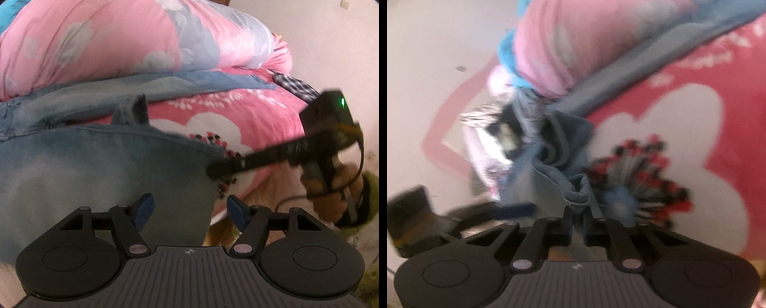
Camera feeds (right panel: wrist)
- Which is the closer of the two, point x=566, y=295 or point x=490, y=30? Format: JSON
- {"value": "point x=566, y=295"}
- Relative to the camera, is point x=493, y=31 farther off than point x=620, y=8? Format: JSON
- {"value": true}
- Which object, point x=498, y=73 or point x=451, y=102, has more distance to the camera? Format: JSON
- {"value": "point x=451, y=102"}
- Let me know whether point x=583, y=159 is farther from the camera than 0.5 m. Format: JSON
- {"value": false}
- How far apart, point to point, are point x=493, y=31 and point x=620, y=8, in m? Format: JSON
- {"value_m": 1.603}
